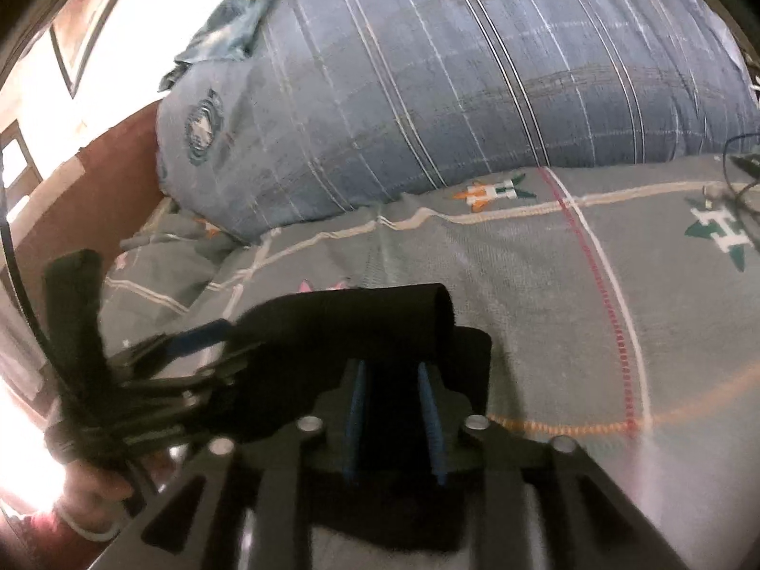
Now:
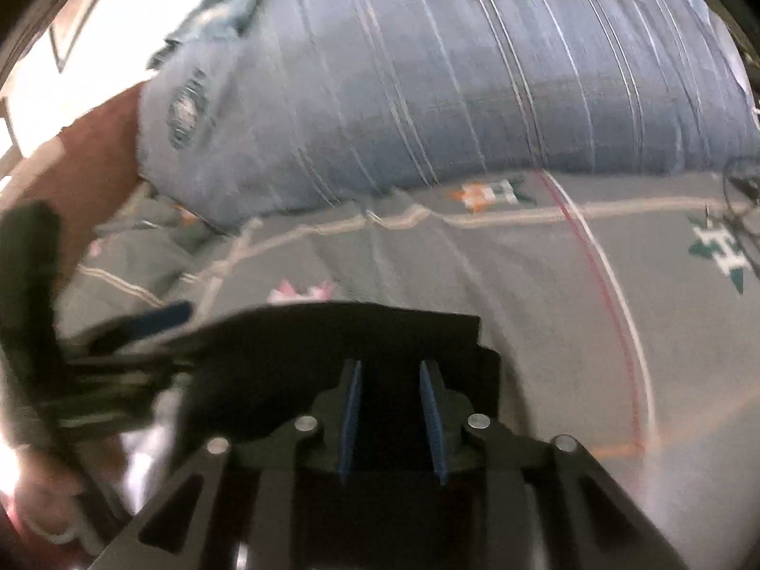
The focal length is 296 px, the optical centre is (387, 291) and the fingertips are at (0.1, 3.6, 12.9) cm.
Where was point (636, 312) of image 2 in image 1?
[630, 294]
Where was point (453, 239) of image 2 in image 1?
[454, 236]
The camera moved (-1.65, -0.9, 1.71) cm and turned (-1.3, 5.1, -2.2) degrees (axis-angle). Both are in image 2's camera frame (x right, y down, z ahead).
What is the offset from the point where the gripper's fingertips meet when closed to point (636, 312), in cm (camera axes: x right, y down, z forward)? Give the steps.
In image 1: (630, 294)
Lens distortion: too large to triangulate
Estimated depth ≈ 13.5 cm
Right of the camera ≈ 15.6 cm
Down from the camera ≈ 1.4 cm
Offset = (right, down, depth) − fingertips = (15.6, 1.4, 13.5) − (0.1, 3.6, 12.9) = (15.5, -2.2, 0.6) cm
Between the fingers? no
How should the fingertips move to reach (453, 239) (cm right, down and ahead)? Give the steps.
In image 1: (454, 236)
Lens distortion: small
With the camera's turn undone = (454, 236) rotated by (1.3, -5.1, 2.2) degrees = (429, 232)
Shift in x = 429 − 453 = -24 px
Pixels from centre = 429 − 387 = 42 px
Depth = (focal length × move right − pixels from centre × move ahead) ÷ shift = (296 × (-1.65) − 42 × 1.71) ÷ (-24) = (-488.4 − 71.82) ÷ (-24) = -560.22 ÷ (-24) = 23.3 cm
Right of the camera ≈ 5.4 cm
Down from the camera ≈ -4.1 cm
Offset = (right, down, depth) − fingertips = (5.4, -4.1, 23.3) − (0.1, 3.6, 12.9) = (5.3, -7.7, 10.4) cm
Between the fingers? no
